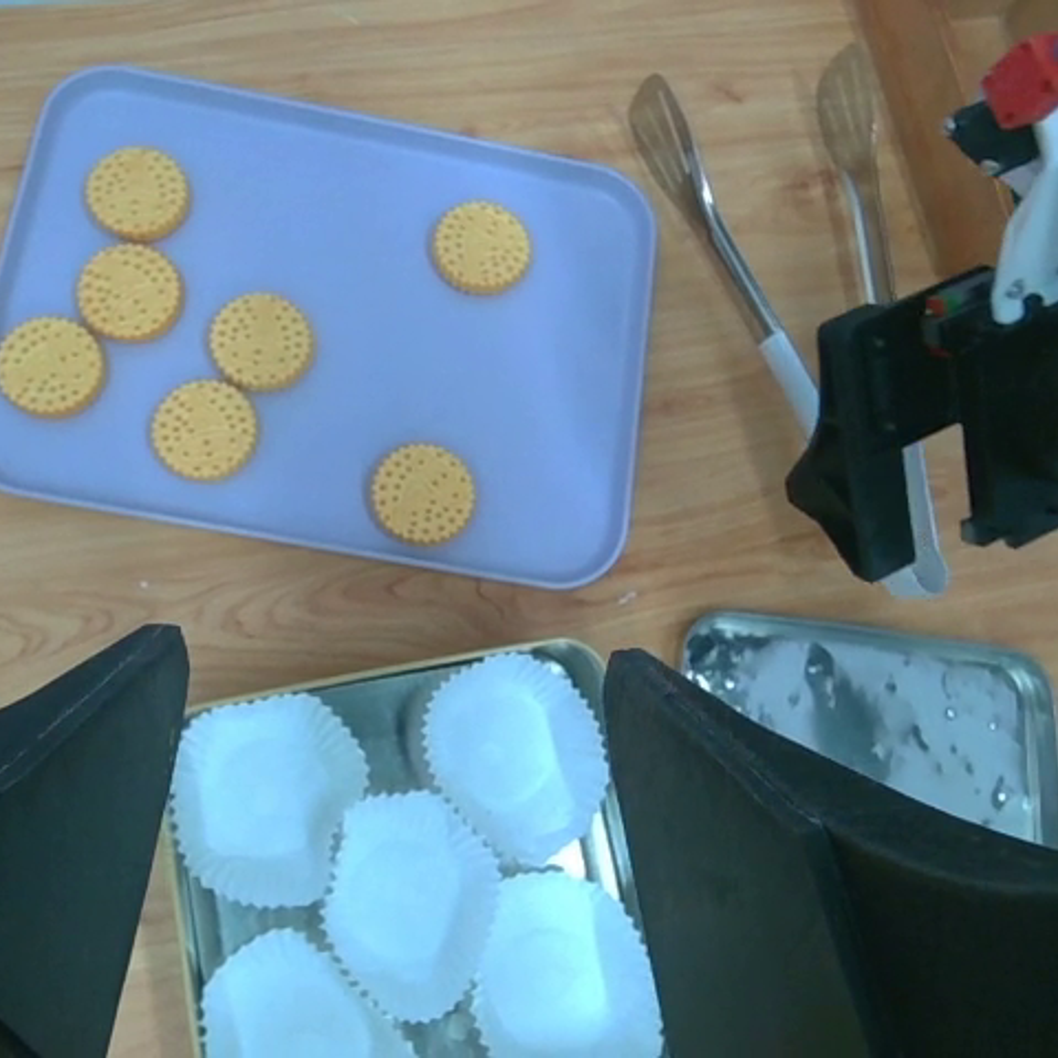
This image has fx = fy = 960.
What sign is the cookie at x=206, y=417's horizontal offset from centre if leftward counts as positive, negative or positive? Positive.
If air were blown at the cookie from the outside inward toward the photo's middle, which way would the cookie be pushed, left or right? Right.
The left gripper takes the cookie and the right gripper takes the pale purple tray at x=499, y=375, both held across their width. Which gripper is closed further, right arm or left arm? Left arm.
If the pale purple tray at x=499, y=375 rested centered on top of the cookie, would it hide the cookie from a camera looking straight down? Yes.
